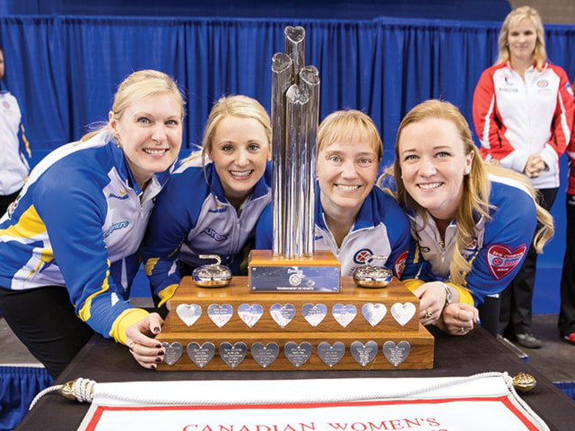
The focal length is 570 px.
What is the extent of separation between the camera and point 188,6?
4.68m

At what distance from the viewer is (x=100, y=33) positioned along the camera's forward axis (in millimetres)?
4392

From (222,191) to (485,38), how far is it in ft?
12.0

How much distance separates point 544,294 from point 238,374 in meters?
3.70

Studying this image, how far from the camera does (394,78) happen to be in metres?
4.55

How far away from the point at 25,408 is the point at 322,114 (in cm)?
307

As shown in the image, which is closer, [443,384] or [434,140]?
[443,384]

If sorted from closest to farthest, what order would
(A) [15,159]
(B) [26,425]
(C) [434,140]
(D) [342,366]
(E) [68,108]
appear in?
(B) [26,425] < (D) [342,366] < (C) [434,140] < (A) [15,159] < (E) [68,108]

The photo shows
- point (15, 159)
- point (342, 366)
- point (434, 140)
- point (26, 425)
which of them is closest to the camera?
point (26, 425)

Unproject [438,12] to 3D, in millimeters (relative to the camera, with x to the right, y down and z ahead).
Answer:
(1284, -1736, 4874)

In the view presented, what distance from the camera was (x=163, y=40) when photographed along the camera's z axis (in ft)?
14.5

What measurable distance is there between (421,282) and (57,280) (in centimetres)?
93

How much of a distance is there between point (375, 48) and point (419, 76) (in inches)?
16.6

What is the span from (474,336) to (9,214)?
47.1 inches

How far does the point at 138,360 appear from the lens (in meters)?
1.07

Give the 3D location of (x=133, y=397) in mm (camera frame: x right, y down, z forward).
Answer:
(-243, 287, 903)

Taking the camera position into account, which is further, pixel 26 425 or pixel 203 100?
pixel 203 100

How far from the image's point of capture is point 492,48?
4.49 meters

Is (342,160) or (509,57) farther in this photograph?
(509,57)

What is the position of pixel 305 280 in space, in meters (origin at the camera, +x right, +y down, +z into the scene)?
(0.03, 0.12, 1.09)

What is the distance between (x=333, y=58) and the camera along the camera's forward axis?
4547 millimetres

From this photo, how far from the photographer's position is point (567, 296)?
9.59 ft

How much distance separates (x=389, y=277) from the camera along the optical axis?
1.16 metres
